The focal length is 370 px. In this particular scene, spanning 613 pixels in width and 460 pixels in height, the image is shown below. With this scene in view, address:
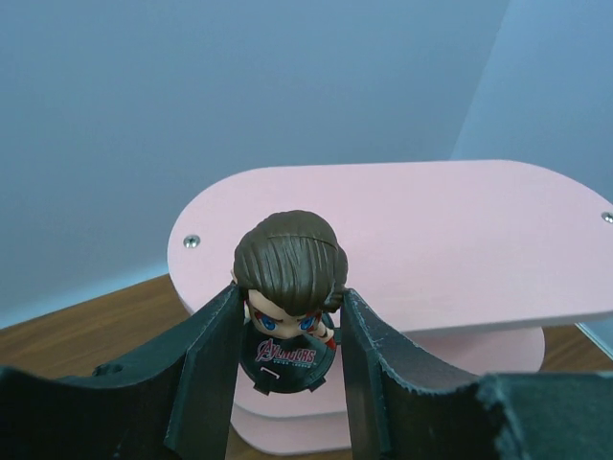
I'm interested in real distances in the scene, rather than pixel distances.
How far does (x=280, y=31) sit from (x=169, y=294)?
1.542ft

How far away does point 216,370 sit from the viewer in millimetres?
94

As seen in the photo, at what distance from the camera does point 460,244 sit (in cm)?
29.9

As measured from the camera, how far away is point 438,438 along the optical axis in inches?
1.61

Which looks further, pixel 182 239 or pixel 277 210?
pixel 277 210

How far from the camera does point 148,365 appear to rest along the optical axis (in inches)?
2.84

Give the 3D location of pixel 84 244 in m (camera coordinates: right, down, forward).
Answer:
(-0.367, 0.019, 0.595)

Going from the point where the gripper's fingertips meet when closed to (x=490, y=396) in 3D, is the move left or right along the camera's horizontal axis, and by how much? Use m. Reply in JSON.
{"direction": "right", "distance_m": 0.024}

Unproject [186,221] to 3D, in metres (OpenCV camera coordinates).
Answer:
(-0.102, -0.009, 0.301)

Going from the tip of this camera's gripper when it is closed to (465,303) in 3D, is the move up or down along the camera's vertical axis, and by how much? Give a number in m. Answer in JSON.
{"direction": "down", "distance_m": 0.025}

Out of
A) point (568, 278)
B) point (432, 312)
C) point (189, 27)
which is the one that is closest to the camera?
point (432, 312)

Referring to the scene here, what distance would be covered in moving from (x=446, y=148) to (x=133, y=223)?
69.2cm

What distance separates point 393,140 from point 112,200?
53.4 cm

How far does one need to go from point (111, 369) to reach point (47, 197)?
55.9 centimetres

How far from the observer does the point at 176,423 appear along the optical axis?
0.066 metres

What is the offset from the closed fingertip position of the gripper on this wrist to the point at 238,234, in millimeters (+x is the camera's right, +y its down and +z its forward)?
(-51, -23, 146)

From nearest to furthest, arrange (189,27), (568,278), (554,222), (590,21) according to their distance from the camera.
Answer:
(568,278) → (554,222) → (189,27) → (590,21)

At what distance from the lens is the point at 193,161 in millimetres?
585

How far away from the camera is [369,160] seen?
30.77 inches

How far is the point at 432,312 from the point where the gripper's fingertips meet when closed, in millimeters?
143

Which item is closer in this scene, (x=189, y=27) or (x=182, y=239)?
(x=182, y=239)

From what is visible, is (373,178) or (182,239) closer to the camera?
(182,239)

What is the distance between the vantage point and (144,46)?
44.4 cm

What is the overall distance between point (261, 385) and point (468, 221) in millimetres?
230

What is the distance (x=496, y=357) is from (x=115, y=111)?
55.2 centimetres

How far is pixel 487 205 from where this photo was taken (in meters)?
0.334

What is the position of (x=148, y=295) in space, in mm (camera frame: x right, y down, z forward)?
(-293, 112, 665)
